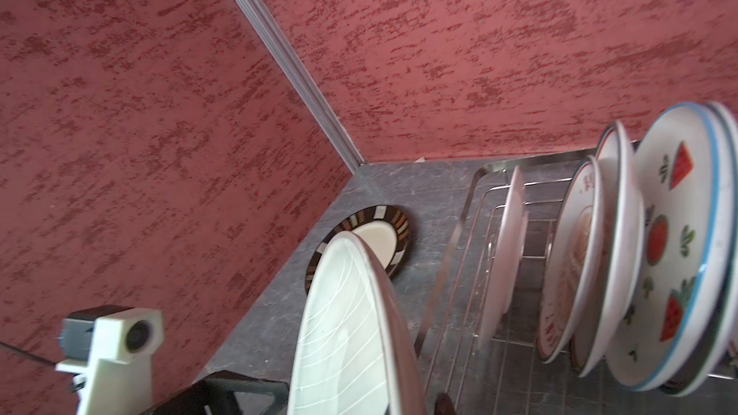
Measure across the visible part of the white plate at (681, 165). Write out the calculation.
Actual size: about 16.8 cm
Edges: (655, 387), (697, 104)
Size in pixels = sqrt((697 - 655)^2 + (387 - 104)^2) = 286 px
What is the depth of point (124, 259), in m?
0.53
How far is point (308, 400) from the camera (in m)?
0.20
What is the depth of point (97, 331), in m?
0.20
